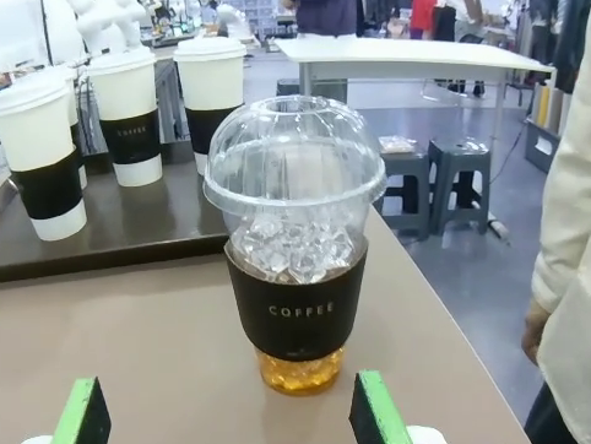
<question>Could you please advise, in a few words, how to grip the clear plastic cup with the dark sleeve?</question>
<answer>Gently, around the sleeve, keeping it upright.</answer>
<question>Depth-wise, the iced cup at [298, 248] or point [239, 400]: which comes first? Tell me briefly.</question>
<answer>the iced cup at [298, 248]</answer>
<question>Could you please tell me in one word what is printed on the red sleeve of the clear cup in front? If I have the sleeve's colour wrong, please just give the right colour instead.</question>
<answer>Black.</answer>
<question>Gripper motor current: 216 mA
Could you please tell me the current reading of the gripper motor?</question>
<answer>It is 216 mA.</answer>
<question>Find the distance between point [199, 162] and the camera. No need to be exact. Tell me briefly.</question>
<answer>That's 564 mm.</answer>
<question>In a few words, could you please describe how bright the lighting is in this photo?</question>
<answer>Bright, with a washed-out background.</answer>
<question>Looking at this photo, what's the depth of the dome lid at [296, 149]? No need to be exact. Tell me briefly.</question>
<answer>198 mm or so.</answer>
